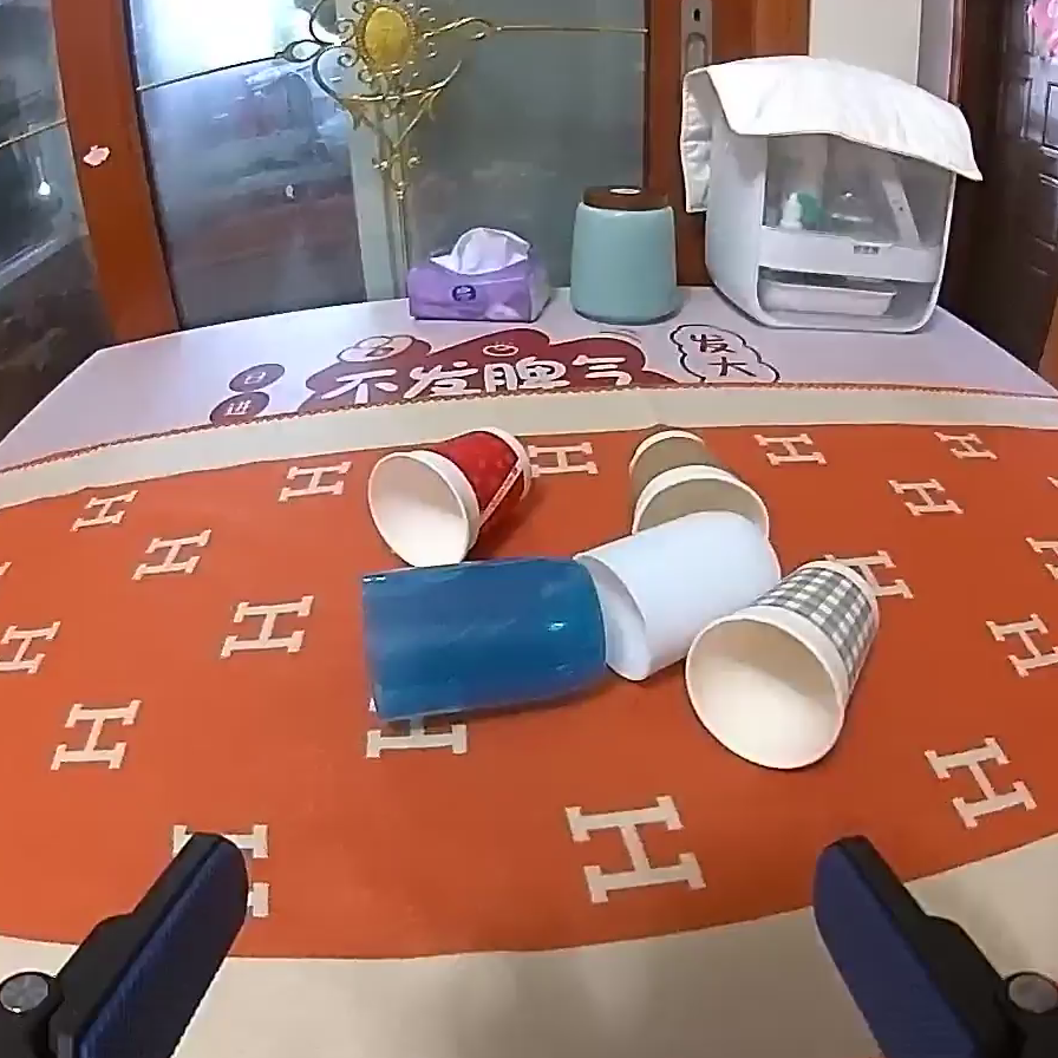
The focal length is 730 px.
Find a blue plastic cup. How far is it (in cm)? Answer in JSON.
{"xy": [515, 628], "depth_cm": 31.1}
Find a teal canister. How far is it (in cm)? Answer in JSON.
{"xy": [626, 229], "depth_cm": 63.4}
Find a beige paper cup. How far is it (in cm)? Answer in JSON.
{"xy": [685, 490], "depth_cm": 36.1}
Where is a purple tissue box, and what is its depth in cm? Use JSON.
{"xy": [515, 293], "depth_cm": 69.1}
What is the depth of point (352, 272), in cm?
81.3
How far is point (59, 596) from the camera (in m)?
0.41
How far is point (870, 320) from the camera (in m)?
0.70
